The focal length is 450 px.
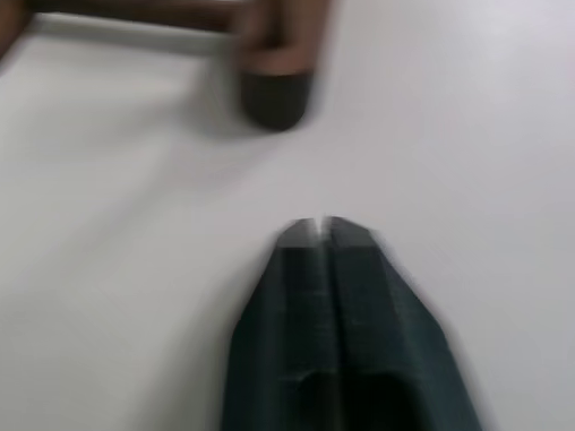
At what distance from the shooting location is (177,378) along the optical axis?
0.261ft

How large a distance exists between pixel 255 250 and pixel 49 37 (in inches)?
3.74

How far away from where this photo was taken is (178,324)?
84mm

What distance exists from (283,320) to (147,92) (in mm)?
79

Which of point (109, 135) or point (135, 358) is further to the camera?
point (109, 135)

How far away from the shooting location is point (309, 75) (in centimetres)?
10.5

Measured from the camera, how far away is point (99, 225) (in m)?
0.10

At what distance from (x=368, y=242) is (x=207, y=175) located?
1.63 inches

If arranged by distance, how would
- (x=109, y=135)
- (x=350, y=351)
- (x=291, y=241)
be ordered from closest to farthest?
(x=350, y=351) → (x=291, y=241) → (x=109, y=135)

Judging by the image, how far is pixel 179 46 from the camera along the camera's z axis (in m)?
0.13

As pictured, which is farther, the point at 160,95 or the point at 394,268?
the point at 160,95

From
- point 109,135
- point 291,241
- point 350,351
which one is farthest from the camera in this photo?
point 109,135

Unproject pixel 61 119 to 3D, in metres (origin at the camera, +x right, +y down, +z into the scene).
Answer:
(-0.058, -0.025, 0.111)

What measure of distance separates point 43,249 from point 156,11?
7.3 cm

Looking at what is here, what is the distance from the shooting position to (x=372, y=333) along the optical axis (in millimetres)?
64

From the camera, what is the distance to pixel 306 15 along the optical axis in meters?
0.11

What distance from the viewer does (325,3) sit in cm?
11.7

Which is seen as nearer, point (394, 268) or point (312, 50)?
point (394, 268)

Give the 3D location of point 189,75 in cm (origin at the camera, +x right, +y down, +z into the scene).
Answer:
(-2.7, -3.9, 12.1)

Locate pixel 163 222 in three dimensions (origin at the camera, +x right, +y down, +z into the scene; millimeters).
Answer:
(-27, 1, 96)

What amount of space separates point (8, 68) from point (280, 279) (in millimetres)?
104

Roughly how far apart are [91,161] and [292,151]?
4.8cm

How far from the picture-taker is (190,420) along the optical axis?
0.250ft
